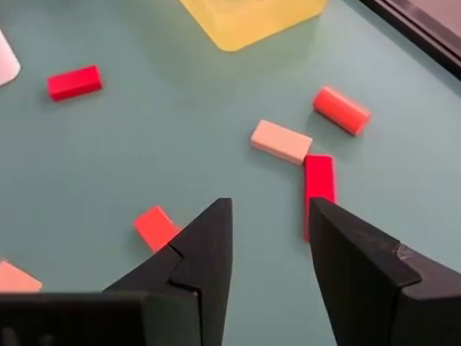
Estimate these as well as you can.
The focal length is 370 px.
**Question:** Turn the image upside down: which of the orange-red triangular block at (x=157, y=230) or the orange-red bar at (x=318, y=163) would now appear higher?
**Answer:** The orange-red triangular block.

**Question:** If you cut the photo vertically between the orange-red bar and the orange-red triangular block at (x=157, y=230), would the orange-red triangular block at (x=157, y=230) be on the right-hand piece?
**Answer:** No.

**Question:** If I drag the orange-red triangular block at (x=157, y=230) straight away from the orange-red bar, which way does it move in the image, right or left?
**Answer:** Left.

